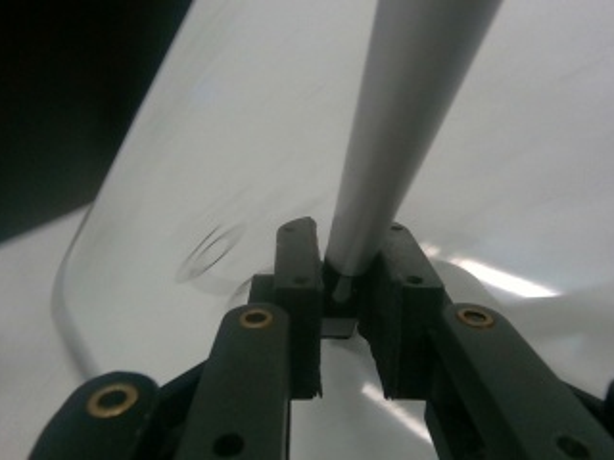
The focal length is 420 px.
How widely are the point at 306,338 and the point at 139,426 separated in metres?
0.033

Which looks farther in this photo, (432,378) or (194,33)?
(194,33)

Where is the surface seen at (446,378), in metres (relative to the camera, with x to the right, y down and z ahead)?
(0.024, 0.025, 0.071)

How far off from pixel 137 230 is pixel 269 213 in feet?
0.334

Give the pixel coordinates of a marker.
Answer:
(396, 123)

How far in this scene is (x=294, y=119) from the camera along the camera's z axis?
16.9 cm

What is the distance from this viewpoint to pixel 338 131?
151 millimetres

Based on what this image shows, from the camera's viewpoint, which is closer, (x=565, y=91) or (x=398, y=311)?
(x=398, y=311)

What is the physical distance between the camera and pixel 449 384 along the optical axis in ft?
0.228

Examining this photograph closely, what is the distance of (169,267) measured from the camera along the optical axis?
19.3 centimetres

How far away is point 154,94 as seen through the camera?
26.8 centimetres

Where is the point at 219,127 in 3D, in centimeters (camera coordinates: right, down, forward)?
(-4.3, -5.0, 20.4)

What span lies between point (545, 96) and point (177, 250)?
156 mm

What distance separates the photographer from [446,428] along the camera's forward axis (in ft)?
0.225

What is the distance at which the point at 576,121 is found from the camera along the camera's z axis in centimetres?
10.1

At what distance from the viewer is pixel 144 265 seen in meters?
0.210

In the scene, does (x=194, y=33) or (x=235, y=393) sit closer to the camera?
(x=235, y=393)
